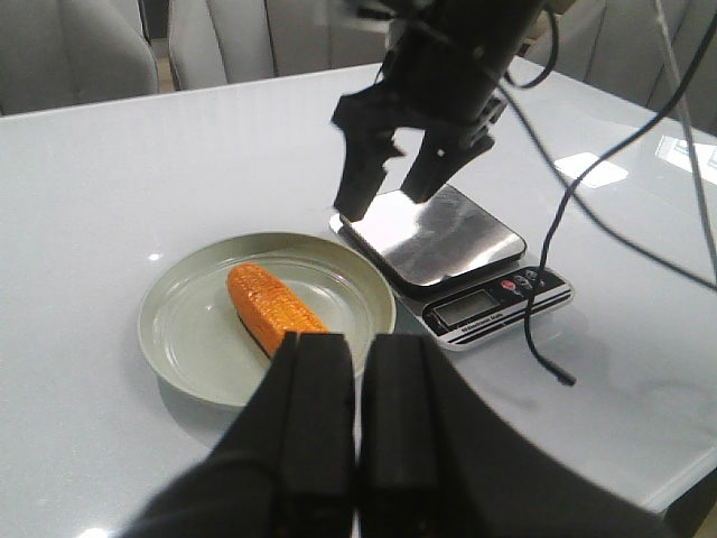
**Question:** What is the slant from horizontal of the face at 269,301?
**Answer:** Around 8 degrees

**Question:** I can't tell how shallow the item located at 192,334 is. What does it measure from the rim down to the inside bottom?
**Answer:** Around 0.8 inches

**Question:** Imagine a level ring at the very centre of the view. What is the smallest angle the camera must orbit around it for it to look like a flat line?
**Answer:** Around 38 degrees

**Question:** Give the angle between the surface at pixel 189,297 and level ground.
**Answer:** Around 19 degrees

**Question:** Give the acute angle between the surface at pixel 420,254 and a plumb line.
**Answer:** Around 89 degrees

